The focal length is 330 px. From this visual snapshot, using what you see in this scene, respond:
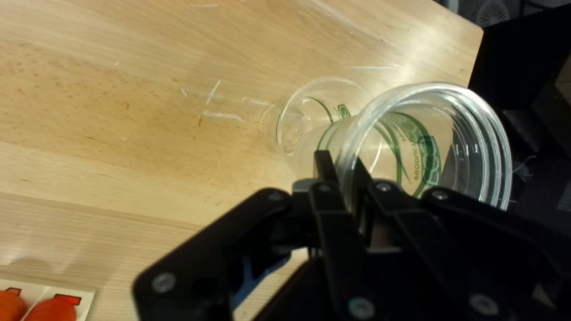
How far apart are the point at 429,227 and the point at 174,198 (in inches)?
11.32

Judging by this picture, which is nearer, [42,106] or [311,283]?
[311,283]

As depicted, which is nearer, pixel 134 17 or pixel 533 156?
pixel 134 17

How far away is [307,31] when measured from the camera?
365 millimetres

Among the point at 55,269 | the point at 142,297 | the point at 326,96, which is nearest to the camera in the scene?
the point at 142,297

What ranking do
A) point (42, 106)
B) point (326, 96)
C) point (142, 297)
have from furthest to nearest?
point (326, 96)
point (42, 106)
point (142, 297)

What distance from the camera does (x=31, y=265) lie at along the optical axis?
30.0 cm

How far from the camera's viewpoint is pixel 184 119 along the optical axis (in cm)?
32.8

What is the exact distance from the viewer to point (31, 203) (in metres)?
0.294

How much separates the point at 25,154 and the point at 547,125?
1500mm

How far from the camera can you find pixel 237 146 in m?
0.351

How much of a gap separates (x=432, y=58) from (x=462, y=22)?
0.070 metres

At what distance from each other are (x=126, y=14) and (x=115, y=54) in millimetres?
38

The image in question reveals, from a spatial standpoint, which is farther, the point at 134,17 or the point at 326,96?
the point at 326,96

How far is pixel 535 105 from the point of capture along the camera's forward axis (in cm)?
116.1

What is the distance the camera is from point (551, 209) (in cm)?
143.6

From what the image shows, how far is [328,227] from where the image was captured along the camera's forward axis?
0.312ft

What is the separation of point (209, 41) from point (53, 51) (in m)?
0.135

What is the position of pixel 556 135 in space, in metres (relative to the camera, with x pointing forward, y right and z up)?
(1.224, 1.007, 0.100)

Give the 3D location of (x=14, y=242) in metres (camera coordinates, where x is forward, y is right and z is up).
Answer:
(0.294, -0.244, -0.072)

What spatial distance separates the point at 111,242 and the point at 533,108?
1376 millimetres

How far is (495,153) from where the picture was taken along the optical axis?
18.8 cm

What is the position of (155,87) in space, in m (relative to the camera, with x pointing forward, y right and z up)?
(0.316, -0.127, 0.072)
